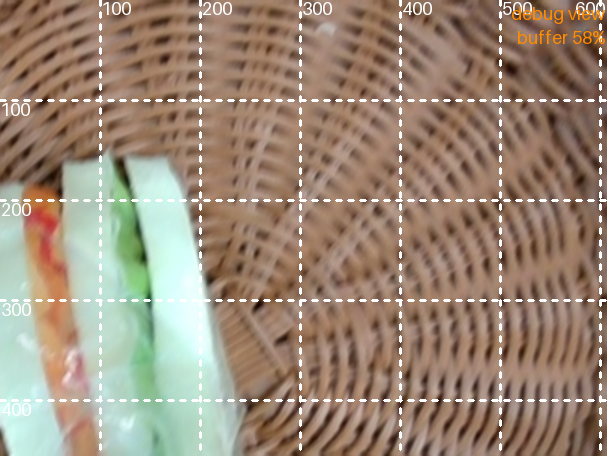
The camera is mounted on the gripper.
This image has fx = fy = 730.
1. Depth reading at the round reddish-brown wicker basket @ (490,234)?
20.9 cm.
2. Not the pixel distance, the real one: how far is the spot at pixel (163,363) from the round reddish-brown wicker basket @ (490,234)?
10.7 cm.
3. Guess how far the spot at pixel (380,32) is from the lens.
20.4 cm.
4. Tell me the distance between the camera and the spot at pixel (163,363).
13.9 cm.
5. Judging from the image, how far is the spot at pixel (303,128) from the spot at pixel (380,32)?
3.1 cm.
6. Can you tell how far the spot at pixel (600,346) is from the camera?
21.5 cm.
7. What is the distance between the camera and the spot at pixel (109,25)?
19.7 cm.
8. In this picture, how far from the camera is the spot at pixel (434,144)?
20.7 cm.
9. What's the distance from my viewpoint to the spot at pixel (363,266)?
20.8 cm.
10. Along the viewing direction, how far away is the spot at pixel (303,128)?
20.4 cm.
